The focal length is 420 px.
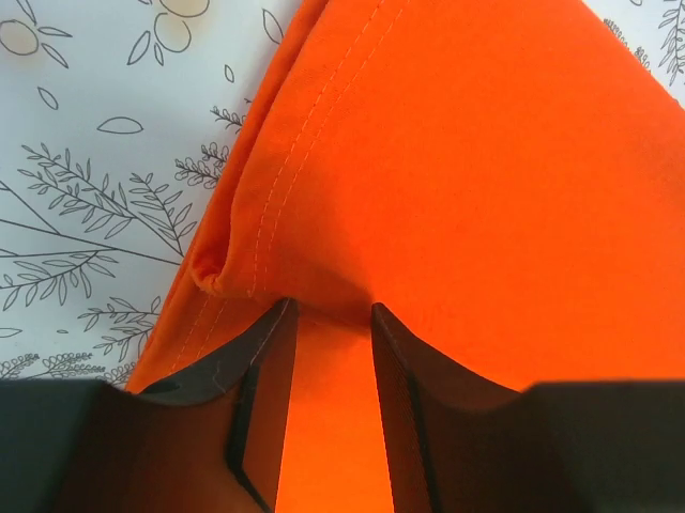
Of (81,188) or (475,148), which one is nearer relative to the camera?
(81,188)

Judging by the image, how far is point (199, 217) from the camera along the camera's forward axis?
13.2 cm

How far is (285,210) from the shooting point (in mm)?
135

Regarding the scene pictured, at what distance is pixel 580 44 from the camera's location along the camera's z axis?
0.447 ft

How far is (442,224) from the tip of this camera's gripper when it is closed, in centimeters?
5.1

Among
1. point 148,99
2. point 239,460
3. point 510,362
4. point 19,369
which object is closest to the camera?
point 239,460

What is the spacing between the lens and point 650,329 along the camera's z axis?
0.199 metres

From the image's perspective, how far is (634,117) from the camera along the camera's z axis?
151 millimetres

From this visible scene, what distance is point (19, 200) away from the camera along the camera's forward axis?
0.386 feet

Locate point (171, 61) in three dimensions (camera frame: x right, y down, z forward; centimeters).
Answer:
(-4.4, -5.4, 11.4)

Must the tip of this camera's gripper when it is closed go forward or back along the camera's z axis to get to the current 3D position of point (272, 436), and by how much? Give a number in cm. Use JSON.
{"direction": "back", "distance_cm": 5.2}

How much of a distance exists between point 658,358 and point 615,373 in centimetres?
2.6

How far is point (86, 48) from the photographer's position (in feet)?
0.354

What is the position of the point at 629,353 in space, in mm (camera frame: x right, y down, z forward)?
(144, 45, 201)

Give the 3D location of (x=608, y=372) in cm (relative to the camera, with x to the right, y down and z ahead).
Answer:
(13.4, 5.5, 20.2)

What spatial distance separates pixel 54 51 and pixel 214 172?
49 millimetres

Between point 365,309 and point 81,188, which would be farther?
point 365,309

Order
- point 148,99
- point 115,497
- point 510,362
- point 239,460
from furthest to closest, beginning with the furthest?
point 510,362 > point 148,99 > point 239,460 > point 115,497

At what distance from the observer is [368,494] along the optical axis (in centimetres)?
19.7

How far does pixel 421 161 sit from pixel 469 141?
0.018 metres

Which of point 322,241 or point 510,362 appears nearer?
point 322,241

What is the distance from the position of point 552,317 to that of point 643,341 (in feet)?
0.202

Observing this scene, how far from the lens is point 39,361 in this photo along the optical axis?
13.7 centimetres

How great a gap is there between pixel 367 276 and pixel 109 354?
0.093 metres

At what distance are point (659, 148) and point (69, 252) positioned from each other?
0.212m

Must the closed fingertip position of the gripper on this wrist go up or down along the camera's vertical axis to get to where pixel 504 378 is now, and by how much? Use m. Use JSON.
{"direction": "down", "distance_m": 0.035}

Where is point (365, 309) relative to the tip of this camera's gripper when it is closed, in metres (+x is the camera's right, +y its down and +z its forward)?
(0.013, 0.000, 0.006)
